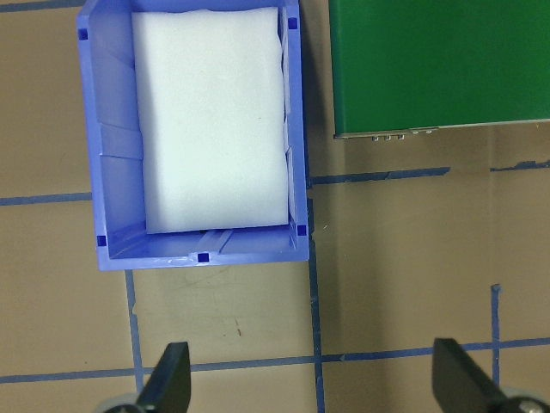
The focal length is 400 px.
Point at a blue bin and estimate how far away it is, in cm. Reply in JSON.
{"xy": [126, 247], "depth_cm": 42.0}
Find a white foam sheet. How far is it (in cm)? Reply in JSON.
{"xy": [210, 95], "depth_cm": 47.0}
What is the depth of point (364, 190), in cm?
51.6
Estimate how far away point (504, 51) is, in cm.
42.9
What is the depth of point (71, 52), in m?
0.499
